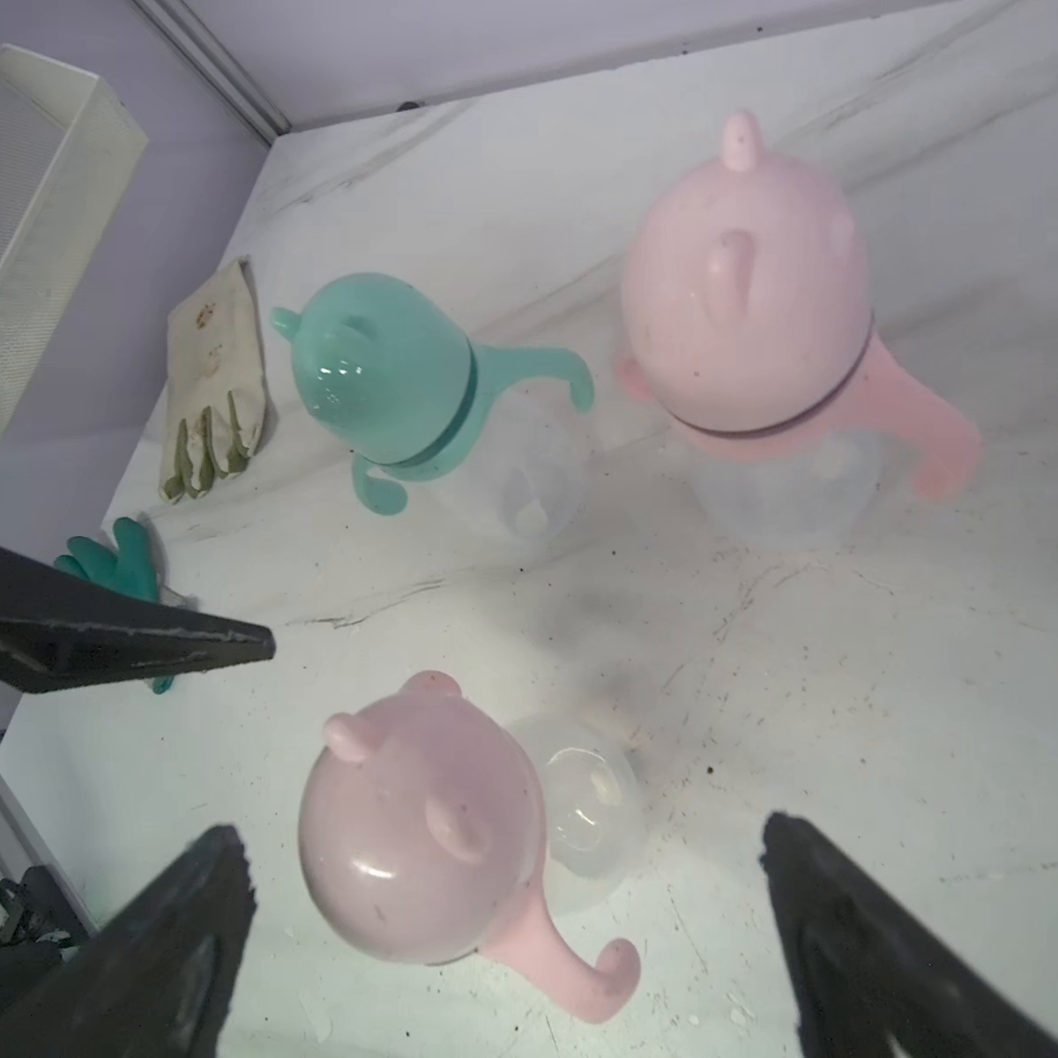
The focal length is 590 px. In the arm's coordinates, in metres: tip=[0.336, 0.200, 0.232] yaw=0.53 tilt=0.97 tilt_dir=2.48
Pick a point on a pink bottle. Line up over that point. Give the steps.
Pink bottle: at (425, 809)
Where the gripper would land: (727, 818)
Gap right in the picture ≈ -0.041 m
Gap up in the picture ≈ 0.005 m
Picture right, in the arm's axes = (cos(yaw), sin(yaw)) = (cos(0.53), sin(0.53)) = (0.863, 0.506)
Picture up, in the arm's axes = (-sin(yaw), cos(yaw)) = (-0.506, 0.863)
Move = gap right × picture right + gap up × picture up = -0.041 × (0.863, 0.506) + 0.005 × (-0.506, 0.863) = (-0.038, -0.016) m
New position = tip + move = (0.336, 0.200) + (-0.038, -0.016) = (0.298, 0.184) m
Distance to move = √((-0.038)² + (-0.016)²) = 0.041 m
Lined up before moving (within 0.02 m)? 0.041 ≥ 0.02, so no
